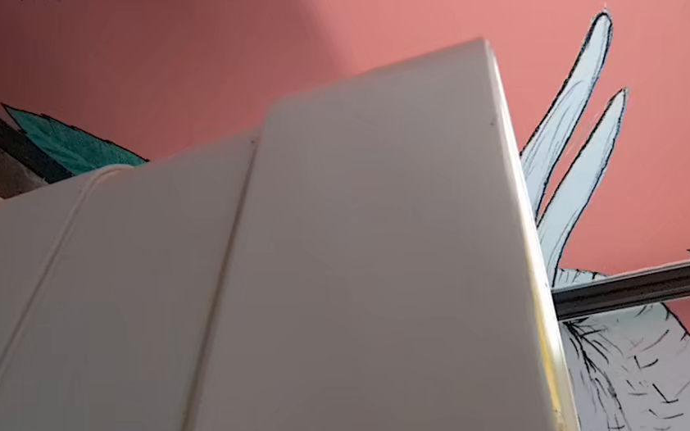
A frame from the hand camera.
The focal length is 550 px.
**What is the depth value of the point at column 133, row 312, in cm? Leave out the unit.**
14.1

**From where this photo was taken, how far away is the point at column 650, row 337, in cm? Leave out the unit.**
70.5

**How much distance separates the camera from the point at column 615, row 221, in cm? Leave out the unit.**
65.4

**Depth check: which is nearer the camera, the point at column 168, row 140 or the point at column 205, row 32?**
point at column 205, row 32

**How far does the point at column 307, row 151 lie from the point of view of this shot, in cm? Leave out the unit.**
13.4

